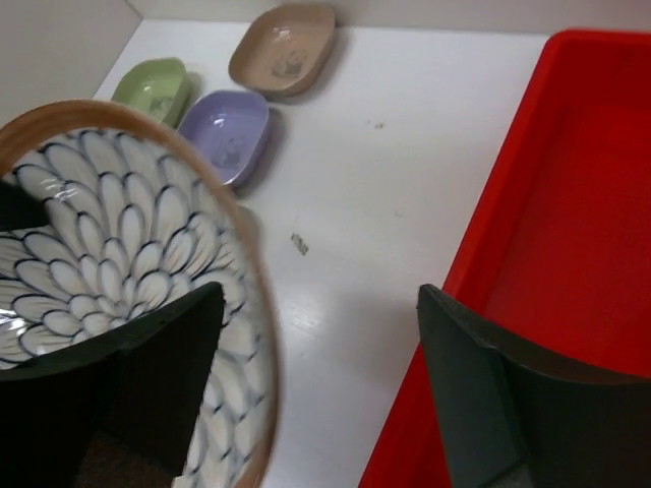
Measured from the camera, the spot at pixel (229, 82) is 598 mm away.
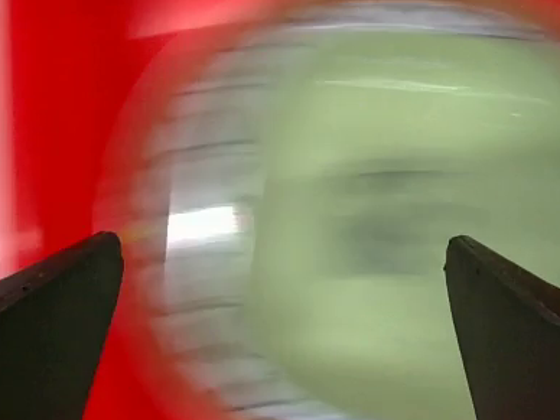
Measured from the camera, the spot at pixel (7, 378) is 98 mm away.
